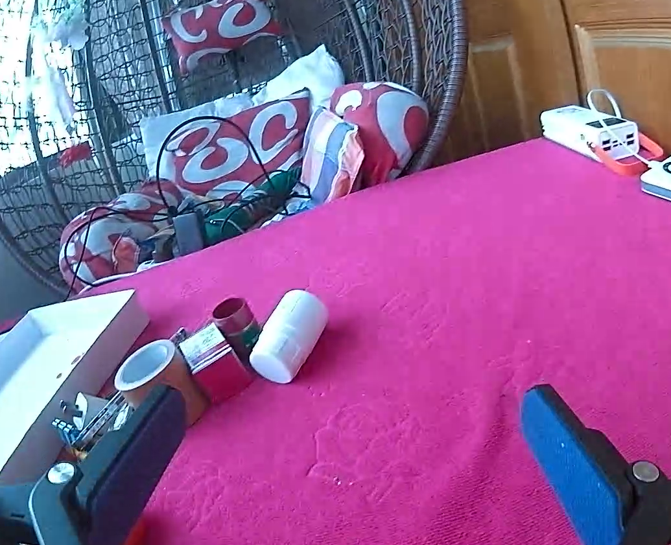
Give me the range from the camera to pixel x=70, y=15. 53.4cm.
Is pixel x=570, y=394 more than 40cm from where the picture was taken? No.
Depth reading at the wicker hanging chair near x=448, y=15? 51.5cm.
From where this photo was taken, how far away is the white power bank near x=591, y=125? 37.7cm.
